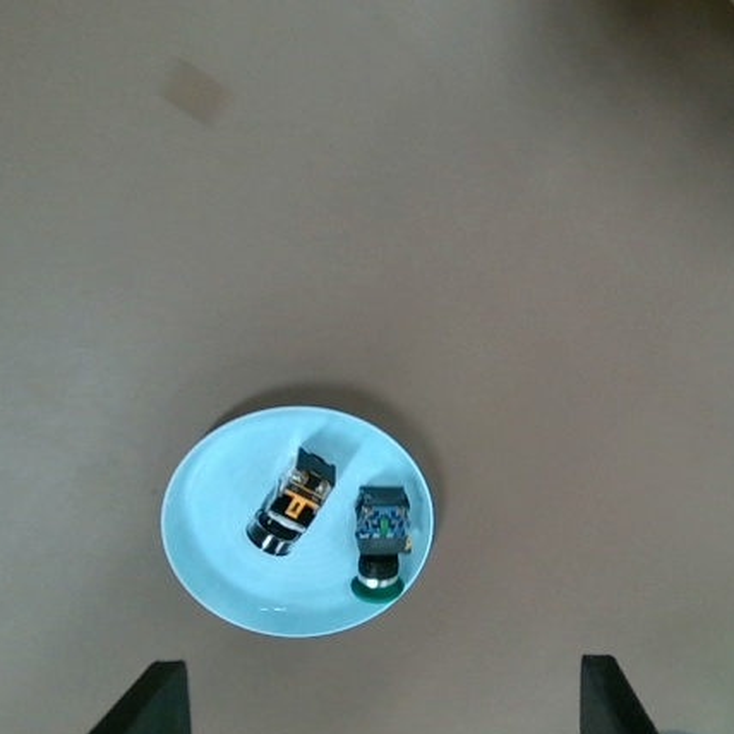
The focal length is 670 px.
The light blue plate at (297,595) lies ahead of the gripper tips, along the gripper axis, by three hundred thirty millimetres.
Taken left-right from the claw, the light blue plate at (297,595) is located ninety-one millimetres to the left.
